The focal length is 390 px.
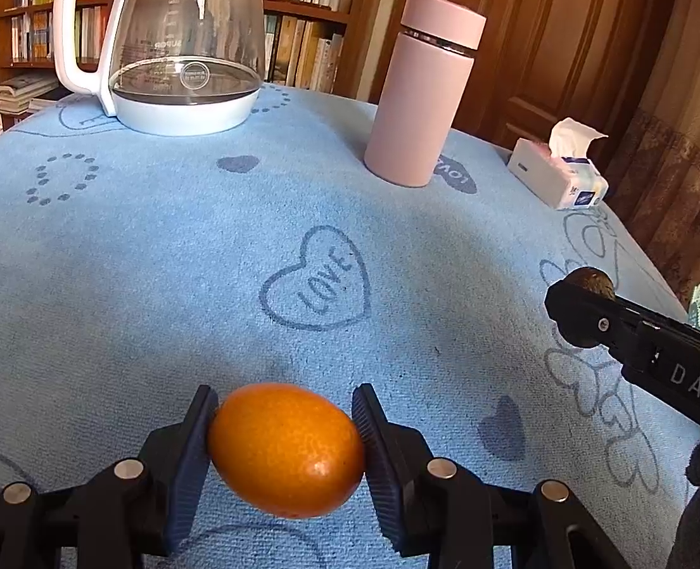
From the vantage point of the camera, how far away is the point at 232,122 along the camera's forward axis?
1.029ft

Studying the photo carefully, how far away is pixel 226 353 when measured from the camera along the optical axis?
0.521ft

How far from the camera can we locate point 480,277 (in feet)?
0.844

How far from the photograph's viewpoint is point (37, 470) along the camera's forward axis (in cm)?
9.3

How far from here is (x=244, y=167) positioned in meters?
0.268

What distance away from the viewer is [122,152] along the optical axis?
242mm

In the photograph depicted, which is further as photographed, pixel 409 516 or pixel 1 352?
pixel 1 352

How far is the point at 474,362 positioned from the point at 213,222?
0.547 feet

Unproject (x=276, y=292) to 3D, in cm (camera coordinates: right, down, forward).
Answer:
(-3.7, 0.4, 19.3)

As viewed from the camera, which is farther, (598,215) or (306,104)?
(598,215)

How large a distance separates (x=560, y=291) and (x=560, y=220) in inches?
10.46

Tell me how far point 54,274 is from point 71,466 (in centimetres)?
10.0

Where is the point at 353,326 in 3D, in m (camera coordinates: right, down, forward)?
(0.002, 0.021, 0.193)

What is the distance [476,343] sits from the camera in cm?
21.1

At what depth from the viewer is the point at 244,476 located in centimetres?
8.5

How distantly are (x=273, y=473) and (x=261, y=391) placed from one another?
2.3cm

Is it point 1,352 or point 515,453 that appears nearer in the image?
point 1,352

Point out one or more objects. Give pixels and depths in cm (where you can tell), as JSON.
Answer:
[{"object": "glass kettle", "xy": [182, 35]}, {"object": "blue tablecloth", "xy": [163, 257], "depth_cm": 18.4}, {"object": "brown fruit", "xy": [593, 279], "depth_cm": 16.5}, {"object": "tissue pack", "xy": [559, 175], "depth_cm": 38.9}, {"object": "orange fruit", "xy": [286, 450], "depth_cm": 8.6}, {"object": "pink flask", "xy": [422, 92], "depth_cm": 27.3}]
